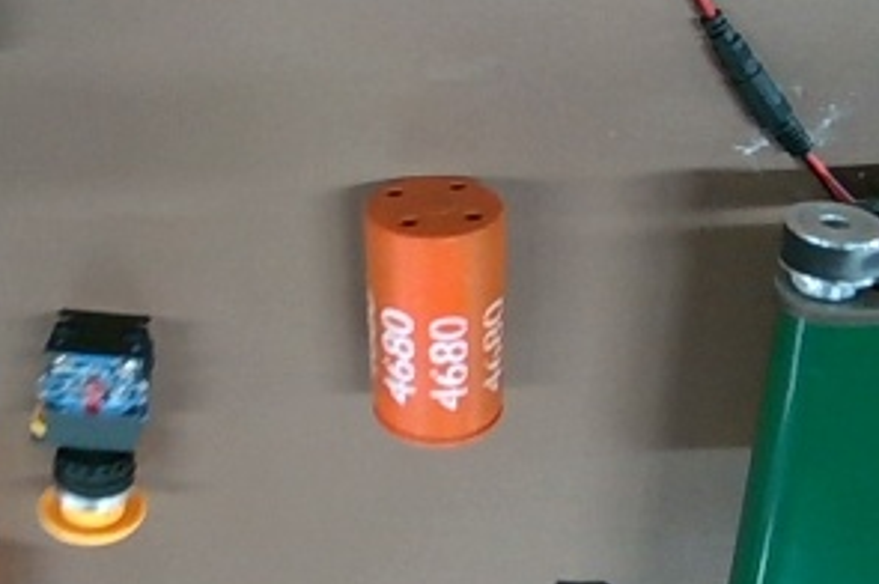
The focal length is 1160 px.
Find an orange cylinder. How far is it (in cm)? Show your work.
Location: (433, 230)
Opposite edges: (435, 177), (435, 442)
Size in pixels = 442 − 177 = 265 px
Physical size ≈ 8.7 cm
Depth = focal length × physical size / size in pixels = 1160 × 8.7 / 265 = 38.1 cm
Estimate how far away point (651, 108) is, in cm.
37.9
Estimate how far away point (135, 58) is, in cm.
37.0
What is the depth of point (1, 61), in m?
0.370
